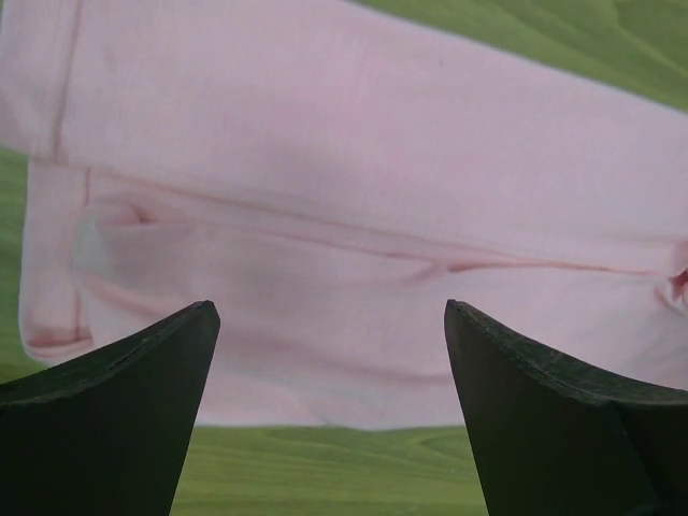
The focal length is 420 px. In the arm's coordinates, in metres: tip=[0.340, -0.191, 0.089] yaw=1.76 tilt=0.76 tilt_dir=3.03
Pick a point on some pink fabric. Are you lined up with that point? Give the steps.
Pink fabric: pixel (328, 169)
Spot straight below the gripper: (297, 271)
Gap right in the picture: about 0.017 m
Gap up in the picture: about 0.052 m
Picture right, in the arm's axes = (cos(yaw), sin(yaw)) = (cos(1.76), sin(1.76)) = (-0.188, 0.982)
Picture up, in the arm's axes = (-sin(yaw), cos(yaw)) = (-0.982, -0.188)
Move = gap right * picture right + gap up * picture up = 0.017 * (-0.188, 0.982) + 0.052 * (-0.982, -0.188) = (-0.054, 0.007) m
Target = tip + move = (0.340, -0.191) + (-0.054, 0.007) = (0.286, -0.184) m
Length of the move = sqrt((-0.054)^2 + 0.007^2) = 0.054 m
Lined up (within 0.02 m)? 0.054 >= 0.02, so no
